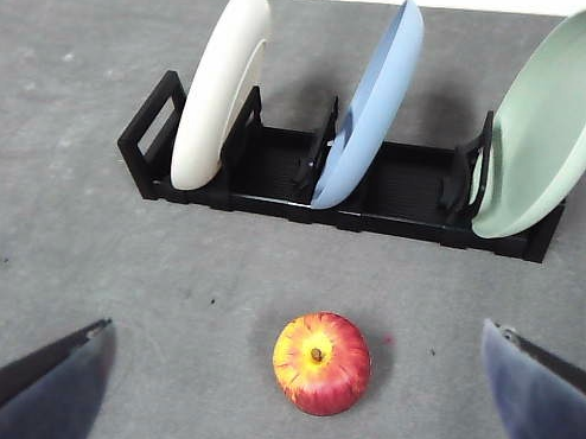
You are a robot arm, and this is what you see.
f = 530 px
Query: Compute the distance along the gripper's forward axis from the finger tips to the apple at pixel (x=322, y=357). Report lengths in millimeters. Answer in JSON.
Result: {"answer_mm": 205}
